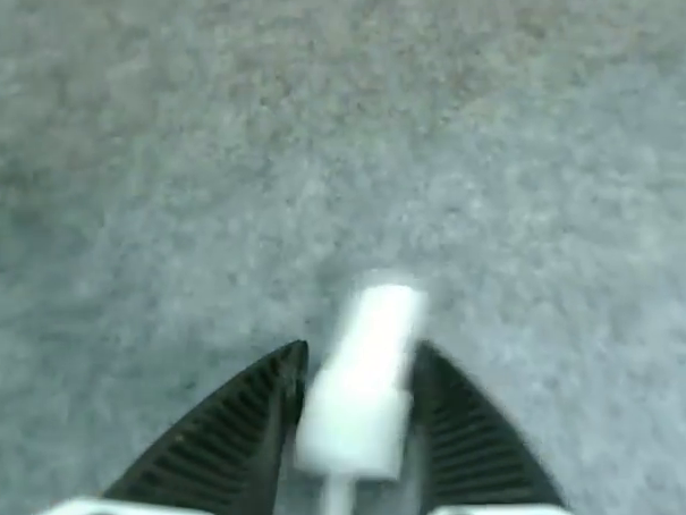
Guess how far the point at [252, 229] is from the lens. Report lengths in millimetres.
136

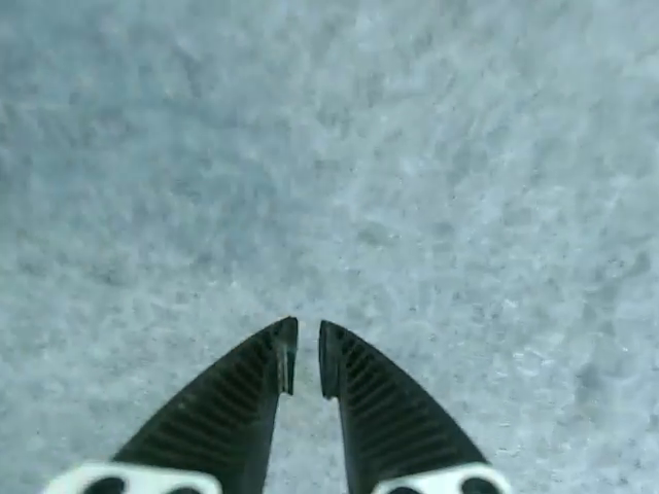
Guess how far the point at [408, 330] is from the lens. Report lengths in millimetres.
148

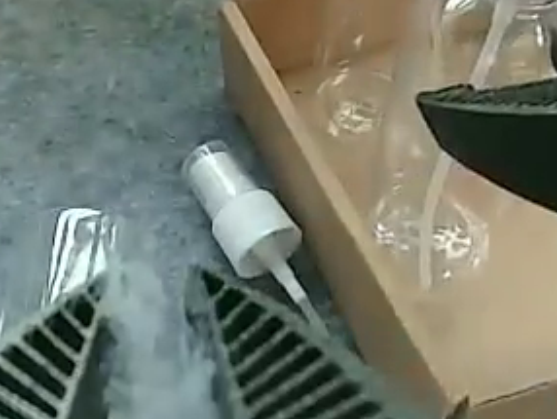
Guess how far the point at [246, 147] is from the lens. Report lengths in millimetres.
303

